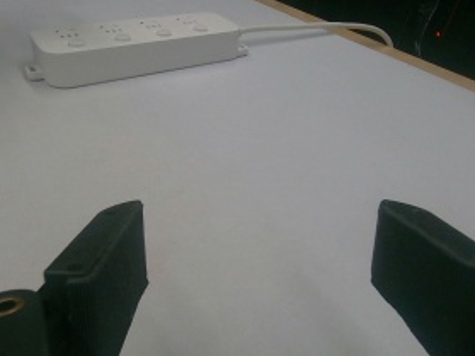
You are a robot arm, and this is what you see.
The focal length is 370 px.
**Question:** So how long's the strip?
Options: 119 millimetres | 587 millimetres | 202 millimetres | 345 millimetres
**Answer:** 202 millimetres

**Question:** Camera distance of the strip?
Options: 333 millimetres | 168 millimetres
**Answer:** 333 millimetres

